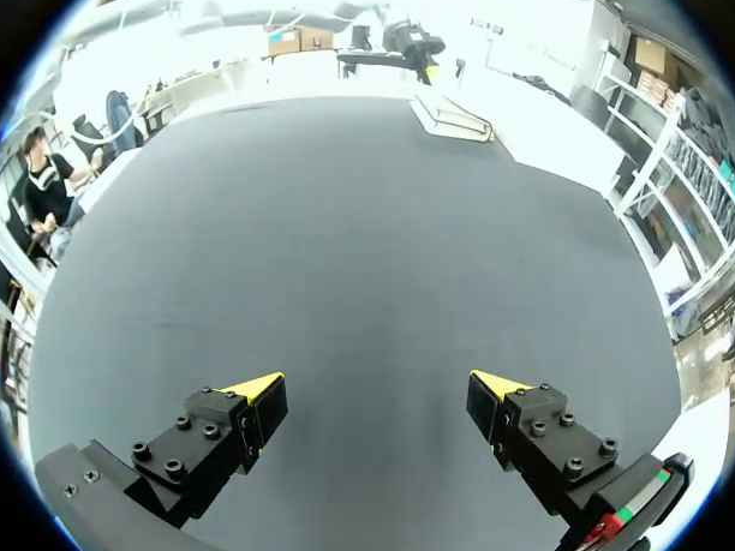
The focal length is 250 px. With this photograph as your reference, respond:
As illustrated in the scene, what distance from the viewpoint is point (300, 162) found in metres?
0.349

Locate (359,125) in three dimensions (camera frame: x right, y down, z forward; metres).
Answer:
(-0.017, -0.293, 0.435)

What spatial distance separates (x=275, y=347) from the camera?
0.198 metres

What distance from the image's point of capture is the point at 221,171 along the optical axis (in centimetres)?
34.1

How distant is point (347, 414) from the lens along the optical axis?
172 mm

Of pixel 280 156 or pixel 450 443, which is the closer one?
pixel 450 443

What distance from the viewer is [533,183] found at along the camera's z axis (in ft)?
1.239

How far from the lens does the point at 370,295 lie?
23.1 cm

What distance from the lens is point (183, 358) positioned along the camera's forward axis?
18.1 centimetres

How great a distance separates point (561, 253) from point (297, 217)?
35.5 cm

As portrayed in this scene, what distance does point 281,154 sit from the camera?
365 mm

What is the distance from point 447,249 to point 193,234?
0.306 m

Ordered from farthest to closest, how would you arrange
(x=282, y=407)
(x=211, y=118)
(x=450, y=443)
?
(x=211, y=118) > (x=450, y=443) > (x=282, y=407)

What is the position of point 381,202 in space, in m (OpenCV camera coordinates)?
(0.017, -0.090, 0.303)

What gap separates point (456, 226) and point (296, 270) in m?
0.191

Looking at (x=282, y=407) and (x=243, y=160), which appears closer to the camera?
(x=282, y=407)

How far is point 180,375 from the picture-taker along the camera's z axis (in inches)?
6.79

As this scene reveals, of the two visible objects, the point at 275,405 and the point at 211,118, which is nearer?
the point at 275,405

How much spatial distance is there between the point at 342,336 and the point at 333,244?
0.101 meters

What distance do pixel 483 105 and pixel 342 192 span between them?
525 mm

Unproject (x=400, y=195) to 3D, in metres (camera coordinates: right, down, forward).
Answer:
(0.042, -0.104, 0.314)

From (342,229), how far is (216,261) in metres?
0.145

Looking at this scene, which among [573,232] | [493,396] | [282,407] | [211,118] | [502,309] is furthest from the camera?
[211,118]
